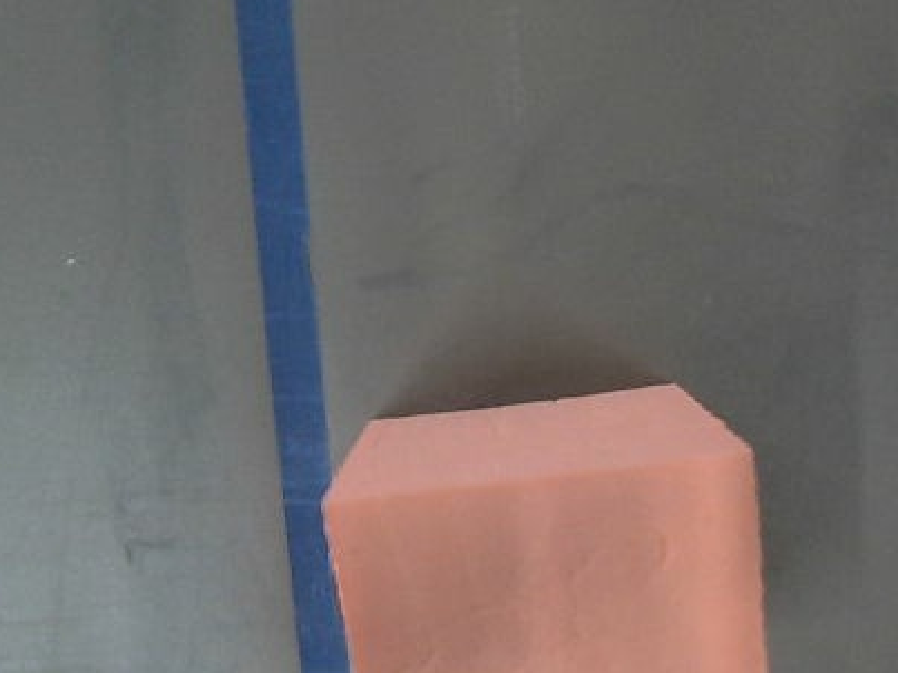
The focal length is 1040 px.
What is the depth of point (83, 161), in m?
0.19
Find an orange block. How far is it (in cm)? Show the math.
Pixel: (551, 562)
Edge pixels: (350, 647), (762, 596)
Size in the image = √((762 - 350)² + (647 - 596)²) = 415 px
Physical size ≈ 6.0 cm
Depth = focal length × physical size / size in the image = 1040 × 6.0 / 415 = 15.0 cm
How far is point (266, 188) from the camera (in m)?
0.19
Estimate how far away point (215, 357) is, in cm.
19.6
